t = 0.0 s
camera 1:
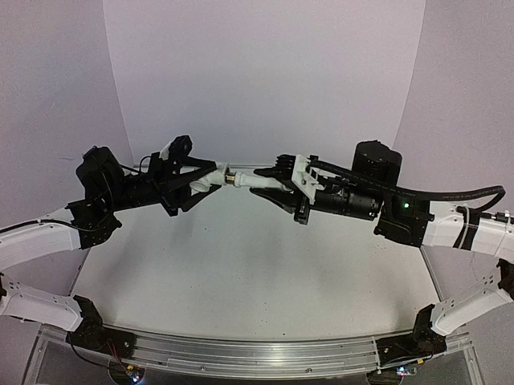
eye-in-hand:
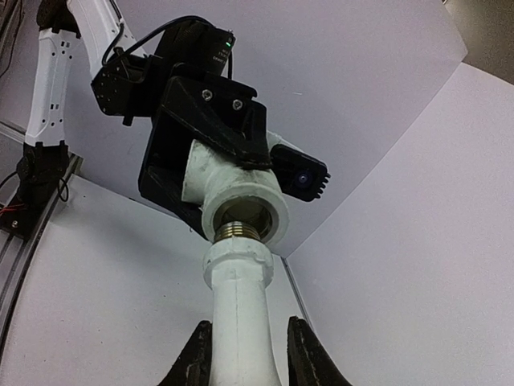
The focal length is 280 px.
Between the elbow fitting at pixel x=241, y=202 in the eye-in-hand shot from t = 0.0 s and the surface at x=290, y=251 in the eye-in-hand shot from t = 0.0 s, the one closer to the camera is the elbow fitting at pixel x=241, y=202 in the eye-in-hand shot from t = 0.0 s.
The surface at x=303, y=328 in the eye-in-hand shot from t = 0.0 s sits 8.4cm from the camera.
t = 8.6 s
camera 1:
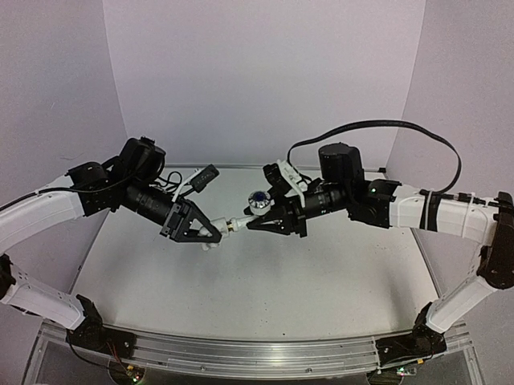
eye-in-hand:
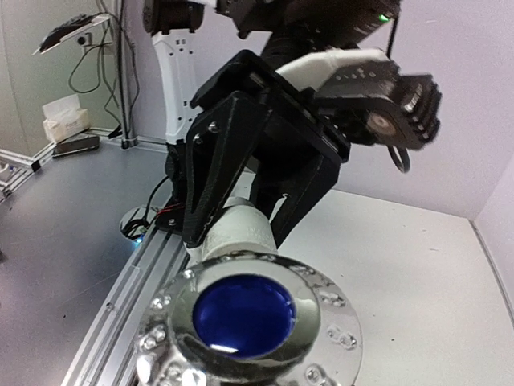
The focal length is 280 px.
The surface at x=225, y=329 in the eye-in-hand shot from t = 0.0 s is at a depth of 7.5cm.
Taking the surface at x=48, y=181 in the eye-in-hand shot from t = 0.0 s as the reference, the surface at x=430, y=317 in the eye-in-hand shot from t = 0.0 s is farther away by 9.3cm.
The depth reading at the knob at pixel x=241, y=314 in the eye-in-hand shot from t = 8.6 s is 8.1cm.
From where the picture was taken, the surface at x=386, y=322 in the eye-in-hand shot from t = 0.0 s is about 59.8cm away.
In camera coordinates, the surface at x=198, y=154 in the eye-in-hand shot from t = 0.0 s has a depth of 13.2cm.
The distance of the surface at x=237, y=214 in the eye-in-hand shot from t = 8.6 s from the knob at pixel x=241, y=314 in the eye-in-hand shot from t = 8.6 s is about 6.1cm.
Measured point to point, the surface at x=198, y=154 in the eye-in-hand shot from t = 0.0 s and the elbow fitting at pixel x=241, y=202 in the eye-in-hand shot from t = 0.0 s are 3.7cm apart.
